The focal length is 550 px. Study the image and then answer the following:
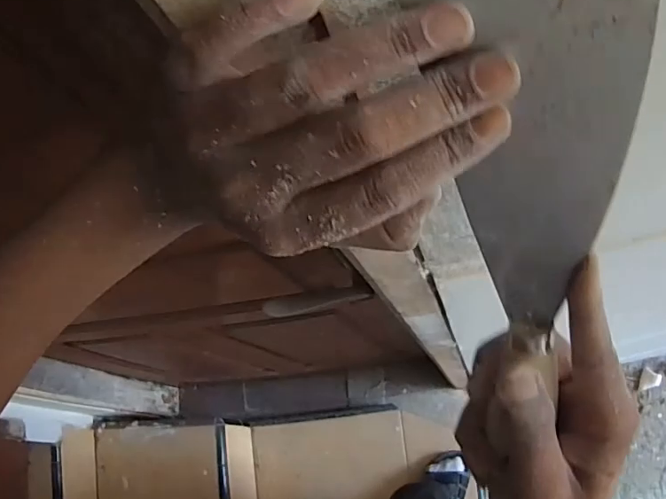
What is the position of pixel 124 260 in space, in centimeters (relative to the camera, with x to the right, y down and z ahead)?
(-8.7, 0.5, 21.7)

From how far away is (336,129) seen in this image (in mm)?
134

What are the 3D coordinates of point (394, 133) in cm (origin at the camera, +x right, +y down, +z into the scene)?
(1.6, -2.9, 13.5)

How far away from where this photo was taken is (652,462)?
4.304 ft

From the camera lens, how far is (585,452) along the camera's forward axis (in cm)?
18.6

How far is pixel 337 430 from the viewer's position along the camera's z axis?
1.353 metres

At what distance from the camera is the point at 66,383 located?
109.1 cm

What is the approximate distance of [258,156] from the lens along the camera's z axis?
145 millimetres

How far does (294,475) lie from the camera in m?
1.340

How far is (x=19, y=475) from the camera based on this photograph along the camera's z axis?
1113 mm

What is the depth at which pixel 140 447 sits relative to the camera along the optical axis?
127.3cm
